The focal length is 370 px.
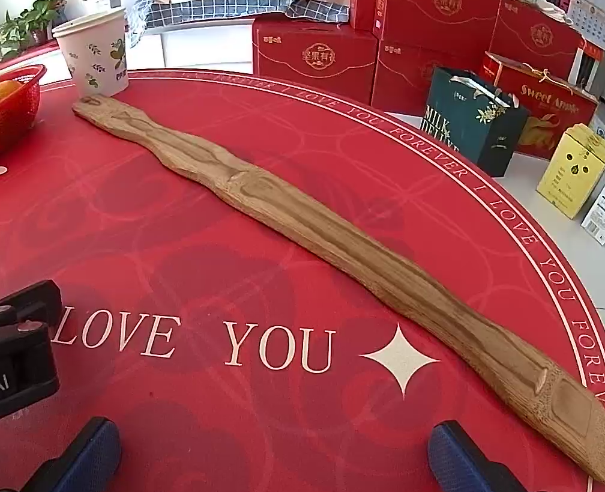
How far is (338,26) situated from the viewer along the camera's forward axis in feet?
3.97

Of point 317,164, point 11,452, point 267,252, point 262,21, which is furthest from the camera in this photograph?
point 262,21

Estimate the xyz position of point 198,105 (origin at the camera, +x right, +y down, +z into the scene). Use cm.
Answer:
(-7.9, -11.5, 27.3)

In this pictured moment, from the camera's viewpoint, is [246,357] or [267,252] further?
[267,252]

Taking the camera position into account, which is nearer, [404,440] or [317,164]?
[404,440]

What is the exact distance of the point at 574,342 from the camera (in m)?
0.14

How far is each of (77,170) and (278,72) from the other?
1.12m

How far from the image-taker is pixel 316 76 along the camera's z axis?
119.6cm

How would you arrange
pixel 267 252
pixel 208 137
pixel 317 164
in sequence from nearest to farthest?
1. pixel 267 252
2. pixel 317 164
3. pixel 208 137

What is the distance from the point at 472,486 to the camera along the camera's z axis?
0.07 m

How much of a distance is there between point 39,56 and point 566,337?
191.9cm

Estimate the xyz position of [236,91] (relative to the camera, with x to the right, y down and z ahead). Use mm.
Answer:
(-53, -135, 297)

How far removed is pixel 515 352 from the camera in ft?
0.40

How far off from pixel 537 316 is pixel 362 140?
154 millimetres

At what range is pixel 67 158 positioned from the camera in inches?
8.70

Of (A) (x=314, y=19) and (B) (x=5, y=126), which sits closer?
(B) (x=5, y=126)

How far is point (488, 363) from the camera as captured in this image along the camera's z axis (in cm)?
11.8

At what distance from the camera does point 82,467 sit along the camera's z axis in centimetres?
6.7

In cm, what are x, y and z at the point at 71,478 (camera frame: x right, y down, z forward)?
(-5.4, 5.2, 6.1)

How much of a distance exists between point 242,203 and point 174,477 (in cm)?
12.1

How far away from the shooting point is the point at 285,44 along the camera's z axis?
1.12 meters

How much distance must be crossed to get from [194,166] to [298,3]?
4.394 feet

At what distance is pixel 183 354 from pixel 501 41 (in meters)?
1.42
